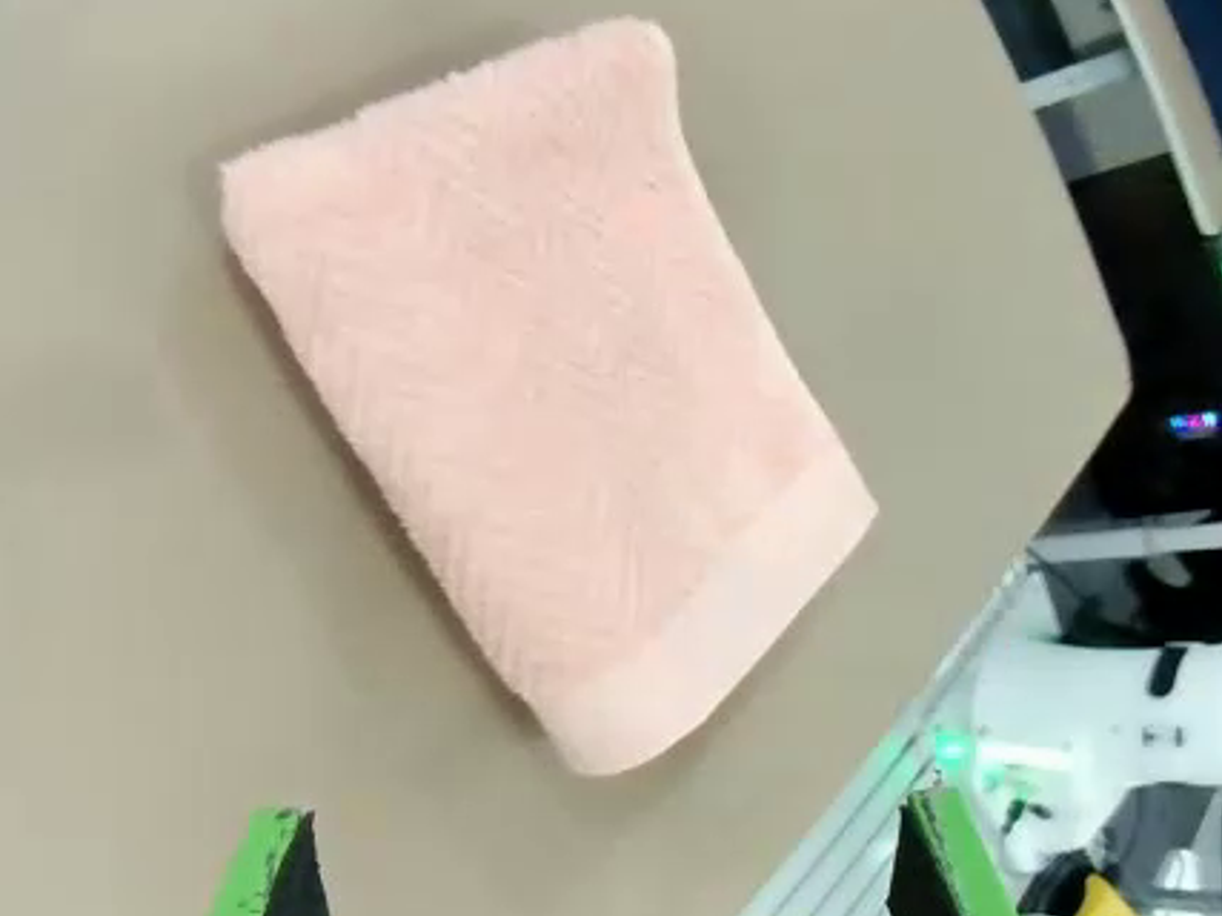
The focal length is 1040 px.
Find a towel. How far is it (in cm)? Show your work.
Position in the image: (545, 359)
Edges: (423, 86), (706, 718)
Span in the image = √((706 − 423)² + (718 − 86)²) = 692 px
Actual span ≈ 24.9 cm
Depth = focal length × actual span ÷ span in the image = 1040 × 24.9 ÷ 692 = 37.4 cm
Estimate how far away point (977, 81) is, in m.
0.720
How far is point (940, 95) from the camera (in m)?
0.676
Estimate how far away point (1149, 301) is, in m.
1.729
